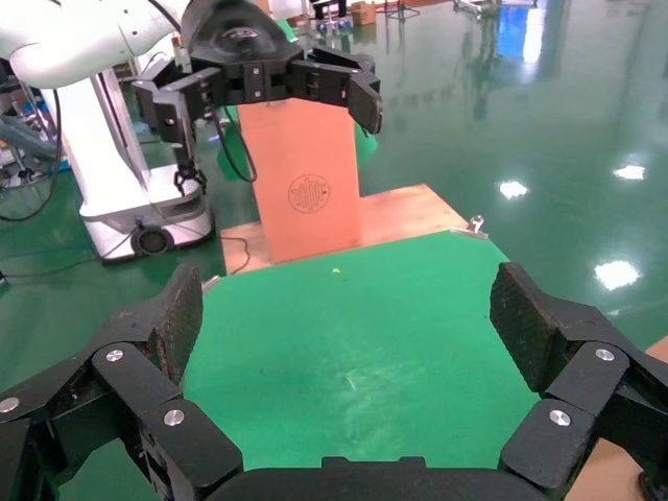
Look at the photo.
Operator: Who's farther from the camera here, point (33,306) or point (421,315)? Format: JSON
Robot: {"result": "point (33,306)"}
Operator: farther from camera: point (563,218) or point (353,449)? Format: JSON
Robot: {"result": "point (563,218)"}
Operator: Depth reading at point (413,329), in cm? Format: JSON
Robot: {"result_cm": 64.3}
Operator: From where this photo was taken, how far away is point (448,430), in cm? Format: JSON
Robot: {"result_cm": 52.3}
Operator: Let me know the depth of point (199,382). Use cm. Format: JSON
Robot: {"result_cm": 58.2}
